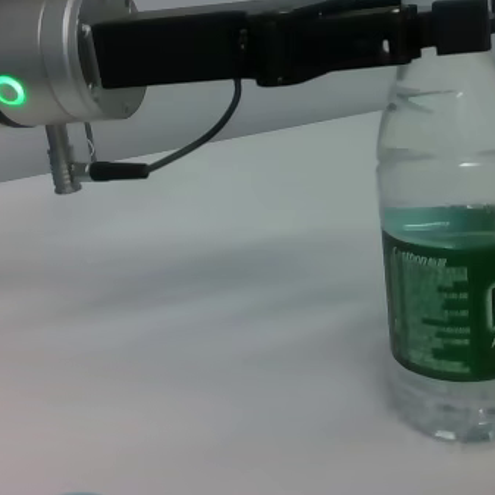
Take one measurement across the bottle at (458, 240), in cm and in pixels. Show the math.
Actual span ~ 14.6 cm
Edge pixels: (455, 57), (462, 441)
Span in pixels = sqrt((462 - 455)**2 + (441 - 57)**2) = 384 px
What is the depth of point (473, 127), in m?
0.307
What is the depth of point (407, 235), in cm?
32.0
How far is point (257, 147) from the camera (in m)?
0.725
